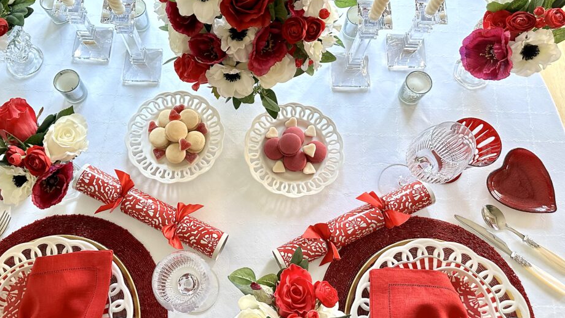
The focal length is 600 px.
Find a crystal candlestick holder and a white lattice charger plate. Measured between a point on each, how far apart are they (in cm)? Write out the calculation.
Crystal candlestick holder: pixel (358, 47), depth ≈ 121.4 cm
White lattice charger plate: pixel (146, 149), depth ≈ 118.4 cm
Difference across the image ≈ 46.9 cm
Depth difference = 121.4 - 118.4 = 3.0 cm
Distance = sqrt(difference across the image^2 + depth difference^2) = sqrt(46.9^2 + 3.0^2) = 47.0 cm
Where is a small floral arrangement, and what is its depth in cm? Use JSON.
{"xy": [30, 151], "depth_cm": 98.2}
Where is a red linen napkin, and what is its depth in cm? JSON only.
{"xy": [51, 310], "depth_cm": 101.2}
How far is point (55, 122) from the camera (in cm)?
103.8
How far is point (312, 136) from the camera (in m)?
1.18
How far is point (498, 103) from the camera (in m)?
1.25
